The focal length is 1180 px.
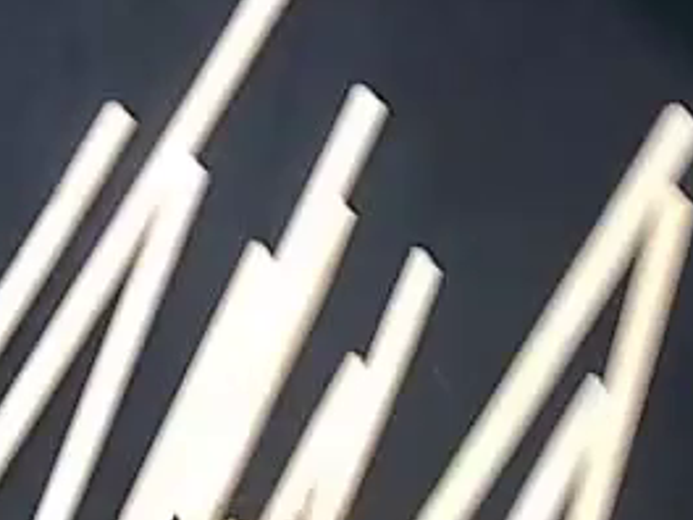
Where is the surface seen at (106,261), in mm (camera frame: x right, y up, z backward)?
(-61, 0, -301)

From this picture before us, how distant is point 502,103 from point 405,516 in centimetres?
10.8

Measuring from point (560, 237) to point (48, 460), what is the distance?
141mm

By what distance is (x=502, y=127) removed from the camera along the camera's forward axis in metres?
0.312

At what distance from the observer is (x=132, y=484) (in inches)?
11.43

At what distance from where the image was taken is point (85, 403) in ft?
0.963

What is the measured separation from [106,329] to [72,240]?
2.5cm

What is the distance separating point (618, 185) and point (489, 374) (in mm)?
59

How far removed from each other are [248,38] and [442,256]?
7.6 cm

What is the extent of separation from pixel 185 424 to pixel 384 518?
0.181ft

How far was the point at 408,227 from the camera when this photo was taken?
30.6 cm

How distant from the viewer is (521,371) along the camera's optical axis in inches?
11.84

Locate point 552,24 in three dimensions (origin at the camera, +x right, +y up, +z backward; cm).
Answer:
(5.3, 6.0, -32.0)

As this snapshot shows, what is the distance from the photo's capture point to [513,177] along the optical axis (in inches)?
12.19

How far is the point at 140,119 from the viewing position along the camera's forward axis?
30.8 centimetres

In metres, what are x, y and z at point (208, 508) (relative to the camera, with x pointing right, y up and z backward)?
(-0.034, -0.061, -0.287)

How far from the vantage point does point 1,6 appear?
1.025 ft

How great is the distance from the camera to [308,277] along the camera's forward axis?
301 millimetres
